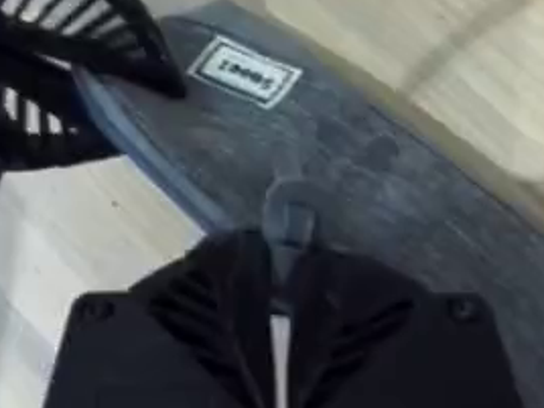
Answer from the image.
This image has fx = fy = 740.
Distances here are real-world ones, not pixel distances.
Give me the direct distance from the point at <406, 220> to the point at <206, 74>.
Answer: Around 9.1 cm.
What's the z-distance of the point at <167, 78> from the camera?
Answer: Maybe 25.1 cm.
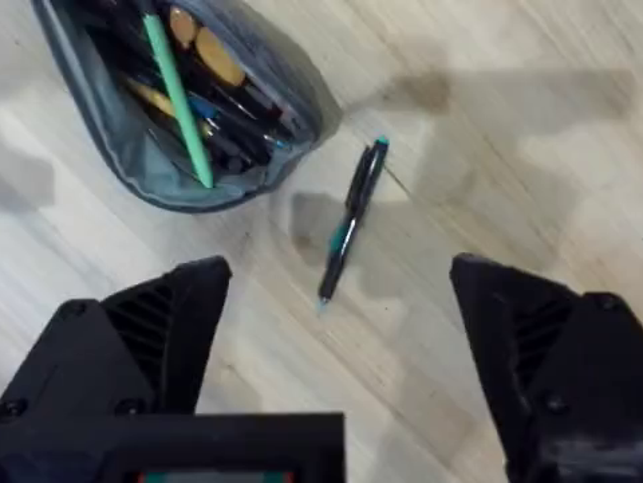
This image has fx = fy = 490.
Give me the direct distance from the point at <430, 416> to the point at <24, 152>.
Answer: Around 38.9 cm.
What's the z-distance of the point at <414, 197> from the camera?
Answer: Maybe 35.8 cm.
